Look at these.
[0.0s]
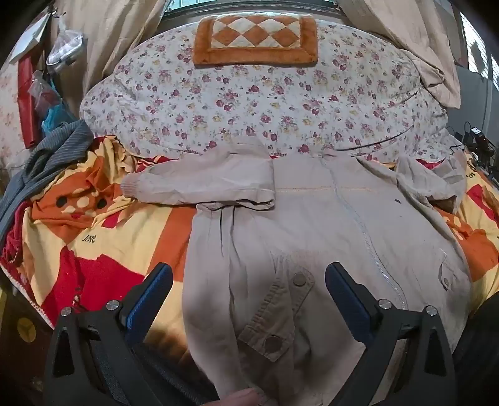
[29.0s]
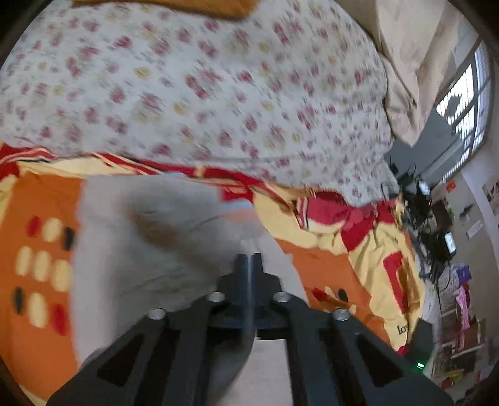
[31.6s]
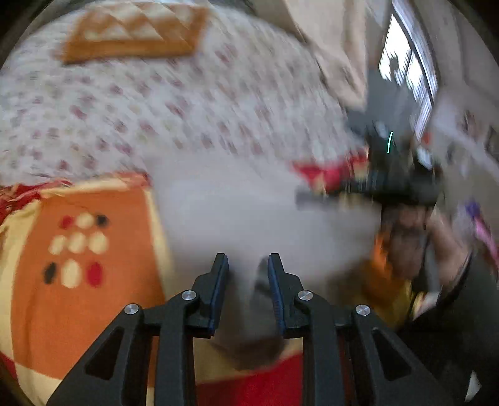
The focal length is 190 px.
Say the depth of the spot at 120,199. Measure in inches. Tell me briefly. 11.6 inches, roughly.
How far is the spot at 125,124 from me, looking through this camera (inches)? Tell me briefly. 13.5 inches from the camera.
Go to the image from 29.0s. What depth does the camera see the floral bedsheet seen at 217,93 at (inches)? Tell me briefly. Somewhere near 12.1 inches.
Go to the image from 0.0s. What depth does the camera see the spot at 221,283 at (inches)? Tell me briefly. Roughly 7.3 inches.
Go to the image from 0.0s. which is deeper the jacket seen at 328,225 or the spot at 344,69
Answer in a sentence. The farther one is the spot at 344,69.
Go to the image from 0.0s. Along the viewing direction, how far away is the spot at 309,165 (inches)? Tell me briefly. Looks like 14.9 inches.
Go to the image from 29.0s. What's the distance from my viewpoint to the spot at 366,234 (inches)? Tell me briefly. Roughly 16.2 inches from the viewpoint.
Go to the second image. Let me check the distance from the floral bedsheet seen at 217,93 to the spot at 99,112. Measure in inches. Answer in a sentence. That's roughly 8.7 inches.
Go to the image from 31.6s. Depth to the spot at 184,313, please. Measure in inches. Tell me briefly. 2.6 inches or so.
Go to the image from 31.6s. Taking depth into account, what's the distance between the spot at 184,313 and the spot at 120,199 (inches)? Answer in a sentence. I get 12.5 inches.
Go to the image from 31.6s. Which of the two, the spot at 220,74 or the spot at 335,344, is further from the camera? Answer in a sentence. The spot at 220,74 sits farther back.
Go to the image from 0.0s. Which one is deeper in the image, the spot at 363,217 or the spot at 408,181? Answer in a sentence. The spot at 408,181 is further away.
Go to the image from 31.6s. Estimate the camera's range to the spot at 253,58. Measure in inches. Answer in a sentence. Its depth is about 18.1 inches.
